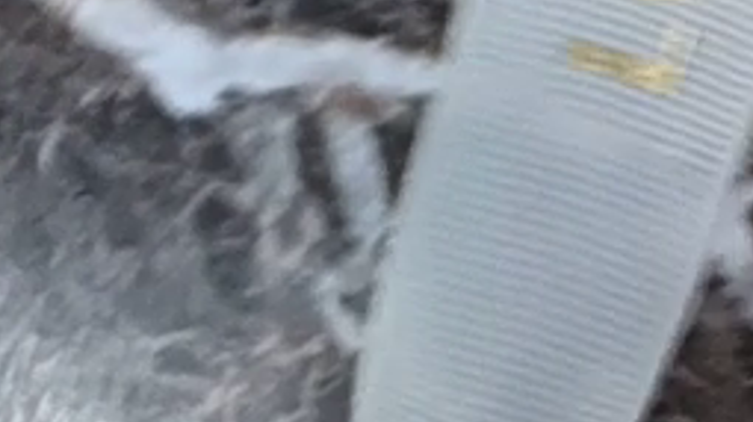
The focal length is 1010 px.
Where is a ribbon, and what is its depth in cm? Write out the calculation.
Position in the image: (559, 222)
Edges: (415, 150), (710, 246)
Apparent size = sqrt((710 - 415)**2 + (246 - 150)**2) = 310 px
Physical size ~ 2.6 cm
Distance = focal length * physical size / apparent size = 1010 * 2.6 / 310 = 8.5 cm
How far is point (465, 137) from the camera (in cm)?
8.3
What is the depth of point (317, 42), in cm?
8.3
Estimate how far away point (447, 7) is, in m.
0.081
